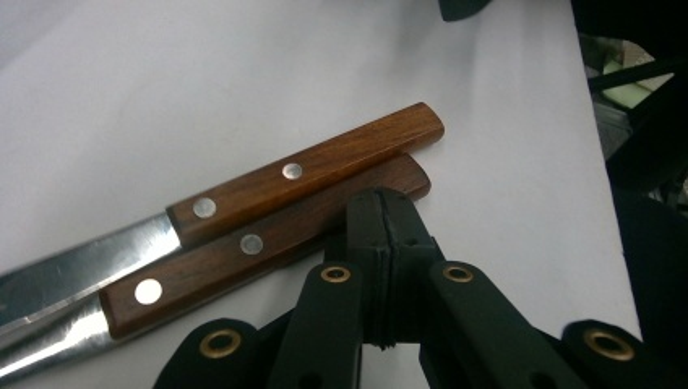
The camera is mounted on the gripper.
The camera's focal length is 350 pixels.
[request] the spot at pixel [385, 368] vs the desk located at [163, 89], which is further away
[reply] the desk located at [163, 89]
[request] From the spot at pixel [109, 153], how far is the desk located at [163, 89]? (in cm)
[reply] 3.1 cm
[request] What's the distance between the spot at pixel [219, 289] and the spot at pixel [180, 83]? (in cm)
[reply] 8.3 cm
